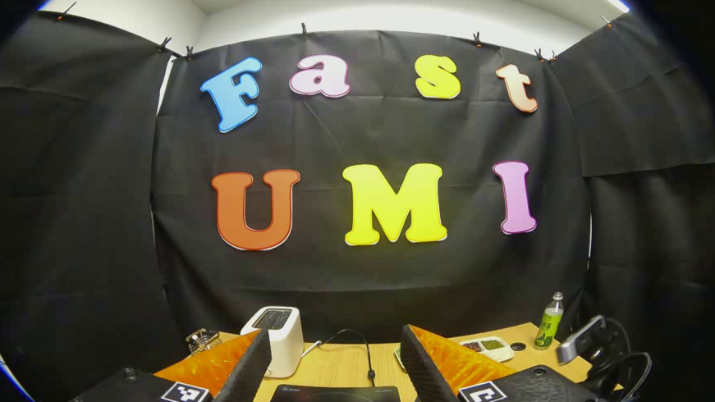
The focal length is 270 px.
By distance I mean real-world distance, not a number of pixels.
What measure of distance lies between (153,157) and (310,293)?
32.14 inches

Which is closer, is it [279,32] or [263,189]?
[263,189]

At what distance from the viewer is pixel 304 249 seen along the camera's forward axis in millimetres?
814

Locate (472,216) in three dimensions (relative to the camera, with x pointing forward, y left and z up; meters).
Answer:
(0.843, -0.398, -0.057)

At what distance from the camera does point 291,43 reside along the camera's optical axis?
0.896m

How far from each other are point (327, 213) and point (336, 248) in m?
0.132

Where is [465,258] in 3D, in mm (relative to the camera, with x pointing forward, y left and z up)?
(825, -375, -219)

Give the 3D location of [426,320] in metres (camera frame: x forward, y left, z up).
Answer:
(0.802, -0.247, -0.466)

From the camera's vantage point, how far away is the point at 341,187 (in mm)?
850

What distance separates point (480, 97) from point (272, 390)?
4.254 feet

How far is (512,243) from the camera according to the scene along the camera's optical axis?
2.711 feet

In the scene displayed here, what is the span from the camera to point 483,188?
2.804ft

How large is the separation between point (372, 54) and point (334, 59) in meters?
0.154

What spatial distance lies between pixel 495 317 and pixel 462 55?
1231 millimetres

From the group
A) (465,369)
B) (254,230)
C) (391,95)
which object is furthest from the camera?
(391,95)

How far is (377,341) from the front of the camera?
78.6 centimetres

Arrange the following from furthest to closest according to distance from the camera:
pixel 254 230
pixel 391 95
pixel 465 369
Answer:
pixel 391 95, pixel 254 230, pixel 465 369

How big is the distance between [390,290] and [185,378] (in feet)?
2.646

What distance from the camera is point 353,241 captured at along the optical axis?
0.833 metres

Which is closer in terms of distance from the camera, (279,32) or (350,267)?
(350,267)

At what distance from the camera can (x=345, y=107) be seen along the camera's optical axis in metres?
0.881

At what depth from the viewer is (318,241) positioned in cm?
82.2

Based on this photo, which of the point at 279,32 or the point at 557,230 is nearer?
the point at 557,230
